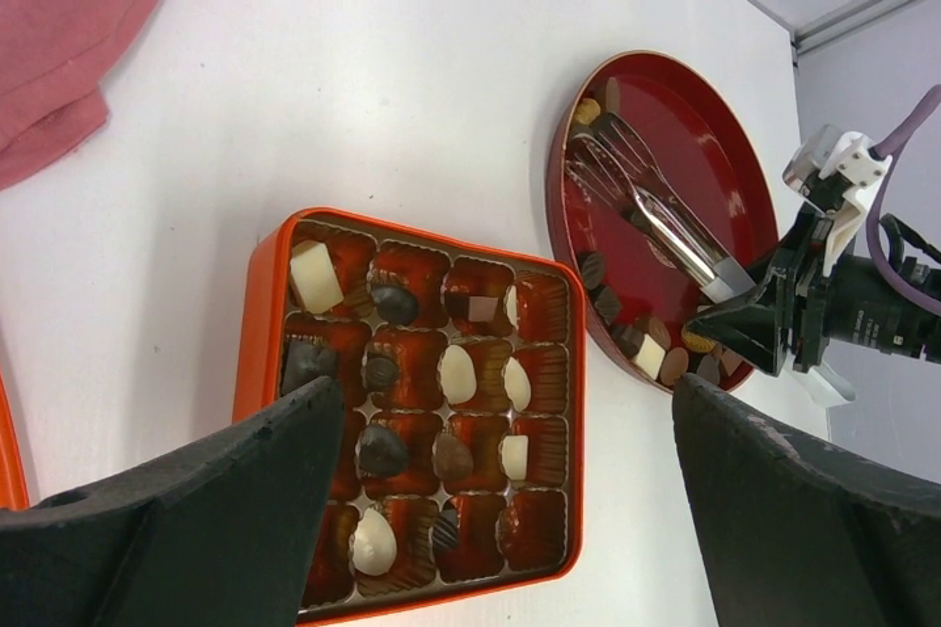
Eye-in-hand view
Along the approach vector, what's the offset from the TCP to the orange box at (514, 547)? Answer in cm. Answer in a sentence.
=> The orange box at (514, 547) lies ahead of the gripper tips, along the gripper axis, by 2.1 centimetres.
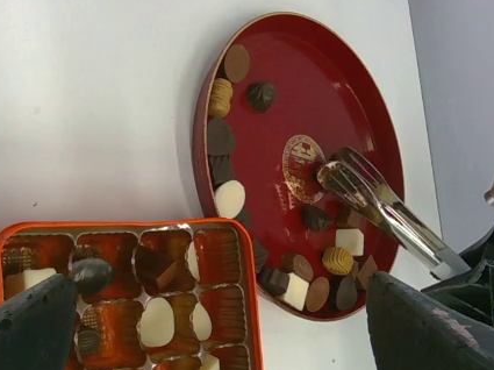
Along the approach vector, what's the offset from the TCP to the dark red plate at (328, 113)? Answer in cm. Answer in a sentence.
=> The dark red plate at (328, 113) lies ahead of the gripper tips, along the gripper axis, by 35.7 centimetres.
